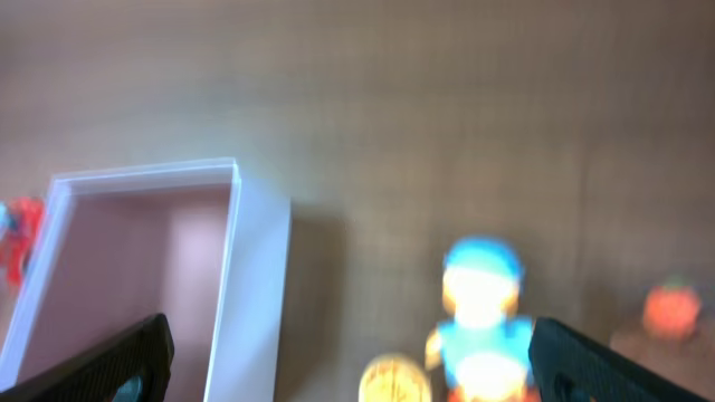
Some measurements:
In the photo, the blue cap at (485, 255) is found to the right of the gripper.
Measured against the claw, the ribbed yellow disc lies right.
The remaining forward travel before the fingers are even with the blue cap at (485, 255) is 13.3 cm.
Per the wrist feed, pointing the jaws at the ribbed yellow disc needs a move down.
Projected onto the approach axis, the distance from the fingertips to the ribbed yellow disc comes to 10.5 cm.
